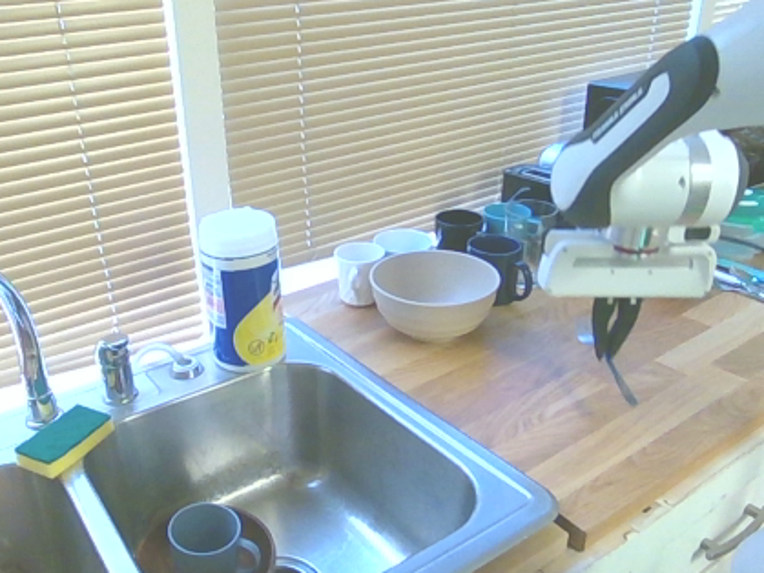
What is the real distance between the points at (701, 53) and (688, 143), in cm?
17.6
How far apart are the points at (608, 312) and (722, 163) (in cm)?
25.7
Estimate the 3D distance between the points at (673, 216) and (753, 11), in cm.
23.3
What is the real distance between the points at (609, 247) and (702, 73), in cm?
33.3
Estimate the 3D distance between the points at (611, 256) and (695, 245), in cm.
8.9
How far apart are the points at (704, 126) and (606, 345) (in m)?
0.41
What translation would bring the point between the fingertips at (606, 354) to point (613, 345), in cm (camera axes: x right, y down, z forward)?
0.0, -1.4, -1.9
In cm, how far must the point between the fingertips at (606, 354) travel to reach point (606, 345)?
2.5
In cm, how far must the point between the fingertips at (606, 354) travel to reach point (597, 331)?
3.7
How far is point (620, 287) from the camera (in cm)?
85.3
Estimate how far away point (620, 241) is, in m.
0.81
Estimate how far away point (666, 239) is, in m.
0.80
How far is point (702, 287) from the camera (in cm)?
84.6
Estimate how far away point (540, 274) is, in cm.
86.2
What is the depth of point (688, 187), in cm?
67.6
